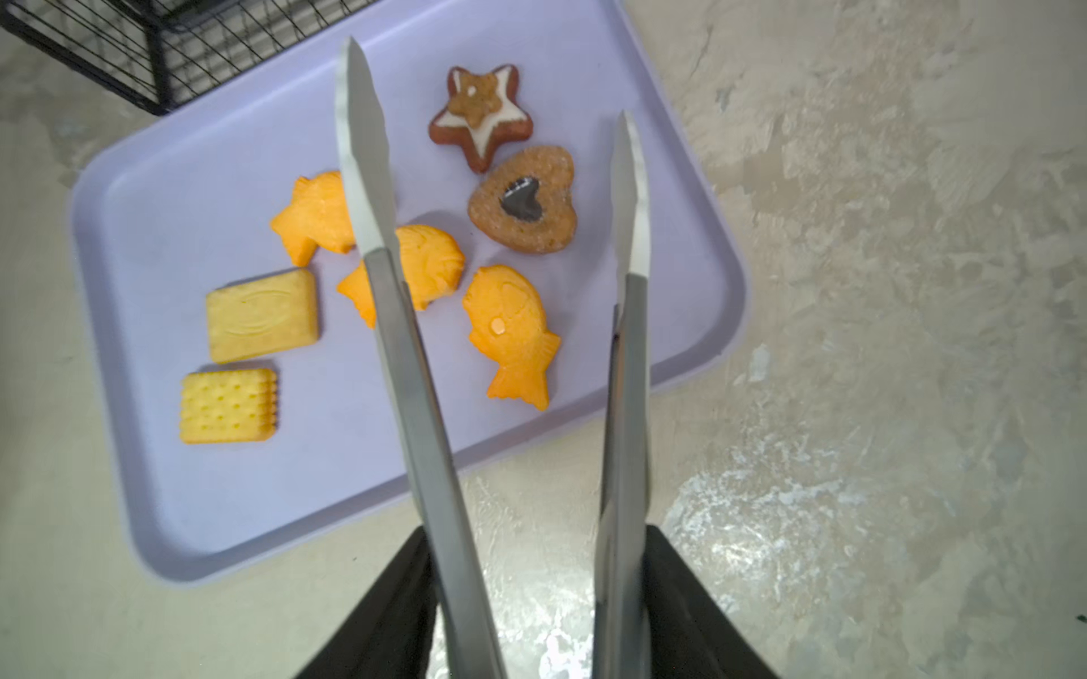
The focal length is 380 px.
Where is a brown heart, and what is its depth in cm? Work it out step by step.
Location: (523, 203)
Edge pixels: (469, 203), (571, 198)
Size in pixels = sqrt((571 - 469)**2 + (203 - 198)**2) = 102 px
Physical size ~ 4.9 cm
Distance from the camera = focal length * physical size / size in pixels = 380 * 4.9 / 102 = 18.3 cm
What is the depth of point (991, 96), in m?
0.170
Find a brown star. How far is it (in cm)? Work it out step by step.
Location: (481, 114)
Edge pixels: (431, 121), (529, 116)
Size in pixels = sqrt((529 - 431)**2 + (121 - 116)**2) = 98 px
Physical size ~ 4.9 cm
Distance from the camera = focal length * physical size / size in pixels = 380 * 4.9 / 98 = 19.0 cm
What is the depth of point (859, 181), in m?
0.174
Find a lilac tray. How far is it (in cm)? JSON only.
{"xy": [176, 235], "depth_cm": 22.0}
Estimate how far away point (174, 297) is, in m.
0.215
